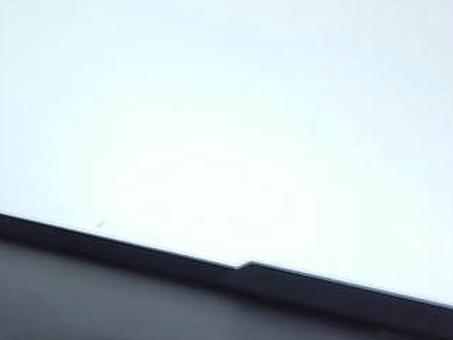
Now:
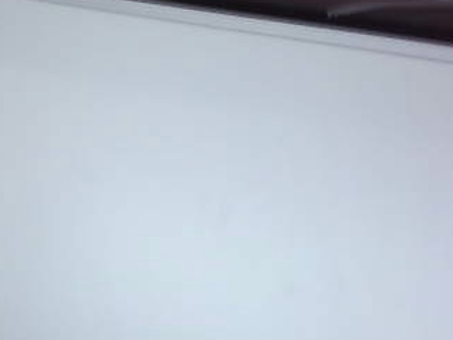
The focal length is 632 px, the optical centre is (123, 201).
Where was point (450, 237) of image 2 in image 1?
out of view
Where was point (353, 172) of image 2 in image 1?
[379, 31]
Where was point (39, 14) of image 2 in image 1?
out of view
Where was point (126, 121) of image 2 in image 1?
out of view
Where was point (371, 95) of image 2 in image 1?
out of view
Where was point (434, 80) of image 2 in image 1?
out of view
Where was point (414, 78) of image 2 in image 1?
out of view
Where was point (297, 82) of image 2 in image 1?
out of view
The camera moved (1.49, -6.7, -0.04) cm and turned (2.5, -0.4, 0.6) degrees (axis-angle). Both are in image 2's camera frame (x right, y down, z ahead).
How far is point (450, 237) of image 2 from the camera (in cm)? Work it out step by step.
Match in image 1: out of view, so can't triangulate
Estimated depth ≈ 34.6 cm
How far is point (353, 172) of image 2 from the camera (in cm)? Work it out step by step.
Match in image 1: (379, 31)
Lens distortion: small
Corrected for the turn = (379, 31) rotated by (-2.5, 0.4, -0.6) degrees = (380, 57)
Shift in y = 57 - 172 = -115 px
Pixels from centre = 57 - 201 = -144 px
Depth = (focal length × move down - pixels from centre × move ahead) / shift = (632 × (-6.7) - (-144) × (-0.04)) / (-115) = (-4234.4 - 5.76) / (-115) = -4240.16 / (-115) = 36.9 cm
